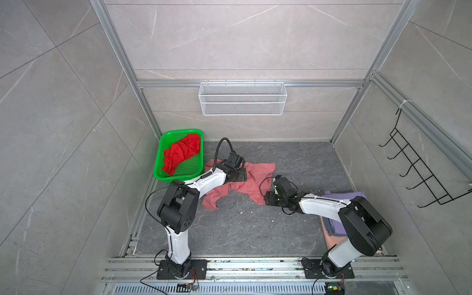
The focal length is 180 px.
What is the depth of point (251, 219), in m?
0.89
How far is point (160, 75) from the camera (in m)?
0.91
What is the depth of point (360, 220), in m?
0.46
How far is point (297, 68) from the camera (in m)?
0.89
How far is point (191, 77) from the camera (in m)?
0.92
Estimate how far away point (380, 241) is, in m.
0.45
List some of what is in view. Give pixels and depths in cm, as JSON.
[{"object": "black wire hook rack", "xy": [428, 179], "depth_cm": 64.4}, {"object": "red t-shirt in basket", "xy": [191, 144], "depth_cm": 114.7}, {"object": "aluminium rail frame", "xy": [247, 272], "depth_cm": 75.4}, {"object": "white wire mesh basket", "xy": [214, 101], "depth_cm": 89.8}]
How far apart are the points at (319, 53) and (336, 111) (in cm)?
38.9
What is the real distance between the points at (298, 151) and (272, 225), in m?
0.54
